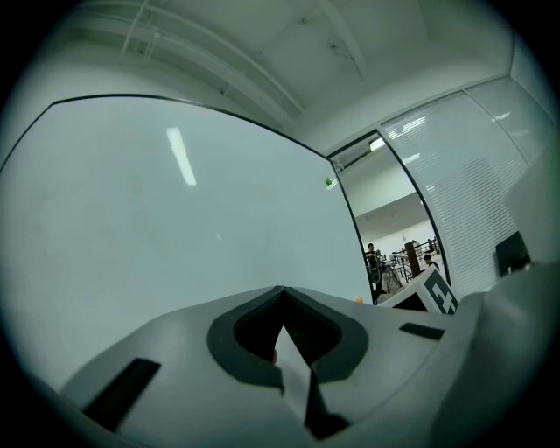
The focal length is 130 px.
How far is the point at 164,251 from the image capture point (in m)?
0.14

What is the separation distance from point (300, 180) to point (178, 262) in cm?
33.1

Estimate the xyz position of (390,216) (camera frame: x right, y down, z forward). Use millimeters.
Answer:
(2978, -179, 2976)

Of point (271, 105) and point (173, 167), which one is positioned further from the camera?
point (271, 105)

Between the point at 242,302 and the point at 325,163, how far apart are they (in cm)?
57.3

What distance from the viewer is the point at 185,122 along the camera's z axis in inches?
8.58

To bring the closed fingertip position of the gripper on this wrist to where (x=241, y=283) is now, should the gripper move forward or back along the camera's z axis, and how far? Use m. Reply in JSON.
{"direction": "forward", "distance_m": 0.069}

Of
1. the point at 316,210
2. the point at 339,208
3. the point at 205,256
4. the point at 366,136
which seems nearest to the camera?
the point at 205,256

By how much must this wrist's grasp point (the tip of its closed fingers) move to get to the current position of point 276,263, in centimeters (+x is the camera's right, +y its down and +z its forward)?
(-1.6, 1.7, 11.2)

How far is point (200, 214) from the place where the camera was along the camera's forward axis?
0.18 m

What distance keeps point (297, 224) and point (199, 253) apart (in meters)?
0.20

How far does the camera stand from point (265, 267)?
20.9 centimetres

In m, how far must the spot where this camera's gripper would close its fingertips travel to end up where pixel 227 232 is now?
0.13

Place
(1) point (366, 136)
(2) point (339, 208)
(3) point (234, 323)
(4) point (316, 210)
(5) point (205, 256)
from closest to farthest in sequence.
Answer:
(3) point (234, 323), (5) point (205, 256), (4) point (316, 210), (2) point (339, 208), (1) point (366, 136)

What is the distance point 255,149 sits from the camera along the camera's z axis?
30.6 centimetres

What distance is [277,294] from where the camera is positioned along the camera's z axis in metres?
0.10

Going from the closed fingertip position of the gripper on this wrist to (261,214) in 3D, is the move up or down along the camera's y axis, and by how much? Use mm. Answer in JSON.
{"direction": "up", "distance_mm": 69}

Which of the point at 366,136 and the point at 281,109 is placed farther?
the point at 281,109

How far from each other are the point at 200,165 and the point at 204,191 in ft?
0.19

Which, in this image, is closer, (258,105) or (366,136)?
(366,136)

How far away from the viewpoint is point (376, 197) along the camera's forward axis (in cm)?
253.5

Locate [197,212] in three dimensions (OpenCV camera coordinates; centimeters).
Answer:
(-12.6, -1.7, 18.1)

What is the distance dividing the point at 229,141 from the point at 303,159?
0.24 meters

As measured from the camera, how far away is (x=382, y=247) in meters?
3.07

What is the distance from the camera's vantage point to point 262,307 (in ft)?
0.25

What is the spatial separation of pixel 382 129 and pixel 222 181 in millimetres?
1537

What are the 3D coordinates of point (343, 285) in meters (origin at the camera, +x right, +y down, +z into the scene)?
(0.157, 0.157, 0.295)
